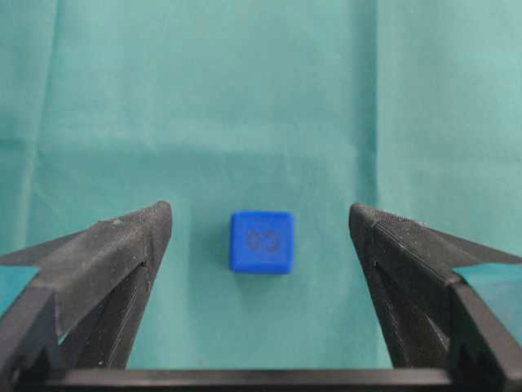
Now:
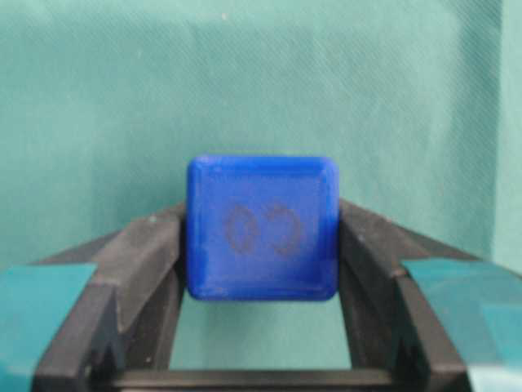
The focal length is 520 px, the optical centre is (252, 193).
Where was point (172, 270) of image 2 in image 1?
on the gripper
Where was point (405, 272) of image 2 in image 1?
on the gripper
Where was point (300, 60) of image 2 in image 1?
[278, 169]
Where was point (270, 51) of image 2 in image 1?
[263, 165]
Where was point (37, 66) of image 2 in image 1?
[149, 172]
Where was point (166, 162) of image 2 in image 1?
[212, 219]
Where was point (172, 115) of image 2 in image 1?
[215, 196]
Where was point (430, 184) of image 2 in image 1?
[344, 231]
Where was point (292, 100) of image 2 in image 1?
[274, 189]
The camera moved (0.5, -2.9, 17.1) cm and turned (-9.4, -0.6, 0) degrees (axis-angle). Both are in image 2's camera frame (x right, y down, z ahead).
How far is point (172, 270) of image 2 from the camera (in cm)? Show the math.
In image 1: it moves with the camera, so can't triangulate
Estimated depth ≈ 13.5 cm
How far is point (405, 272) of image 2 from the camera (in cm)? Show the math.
In image 1: it moves with the camera, so can't triangulate
Estimated depth ≈ 10.3 cm
